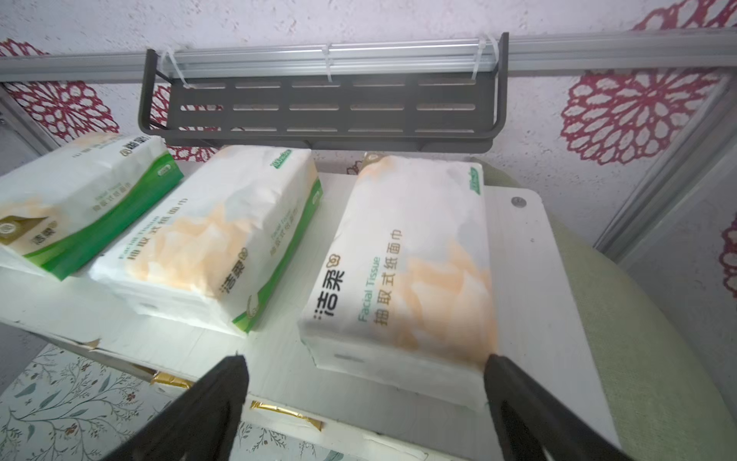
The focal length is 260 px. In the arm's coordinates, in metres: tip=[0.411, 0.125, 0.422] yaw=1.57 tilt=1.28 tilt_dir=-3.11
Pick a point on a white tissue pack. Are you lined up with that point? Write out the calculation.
White tissue pack: at (397, 320)
Spot straight below the gripper: (378, 416)
Error right in the image ≈ 0.013 m
Error up in the image ≈ 0.024 m
Image right, in the arm's axes = (cos(yaw), sin(yaw)) = (cos(1.57), sin(1.57)) = (0.001, 1.000)
Image up, in the arm's axes = (-sin(yaw), cos(yaw)) = (-1.000, 0.001)
Move = error right × image right + error up × image up = 0.013 × (0.001, 1.000) + 0.024 × (-1.000, 0.001) = (-0.024, 0.013) m
Target = tip + move = (0.411, 0.125) + (-0.024, 0.013) = (0.387, 0.138) m
Length of the move = √((-0.024)² + 0.013²) = 0.027 m
Lined up (within 0.02 m)? 0.027 ≥ 0.02, so no
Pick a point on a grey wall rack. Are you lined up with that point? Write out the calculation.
Grey wall rack: at (428, 111)
Spot straight below the gripper: (378, 416)
Error right in the image ≈ 0.077 m
Error up in the image ≈ 0.310 m
Image right, in the arm's axes = (cos(yaw), sin(yaw)) = (cos(1.57), sin(1.57)) = (0.001, 1.000)
Image up, in the arm's axes = (-sin(yaw), cos(yaw)) = (-1.000, 0.001)
Move = error right × image right + error up × image up = 0.077 × (0.001, 1.000) + 0.310 × (-1.000, 0.001) = (-0.310, 0.077) m
Target = tip + move = (0.411, 0.125) + (-0.310, 0.077) = (0.101, 0.202) m
Length of the move = √((-0.310)² + 0.077²) = 0.319 m
Lined up (within 0.02 m)? 0.319 ≥ 0.02, so no
